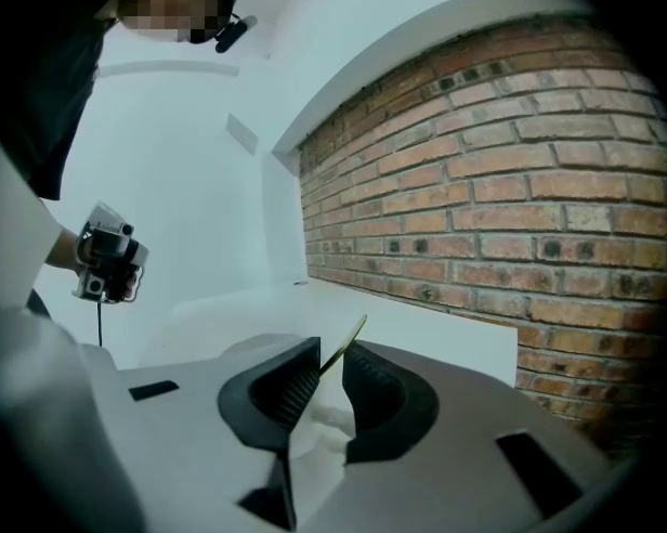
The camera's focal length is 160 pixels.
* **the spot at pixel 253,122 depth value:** 64.2 centimeters.
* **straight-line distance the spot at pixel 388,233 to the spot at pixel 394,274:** 12.2 centimeters.
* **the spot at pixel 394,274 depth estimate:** 46.5 centimeters.
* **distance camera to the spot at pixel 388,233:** 46.0 centimeters.
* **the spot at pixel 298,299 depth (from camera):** 54.3 centimeters.
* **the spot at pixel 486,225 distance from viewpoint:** 26.2 centimeters.
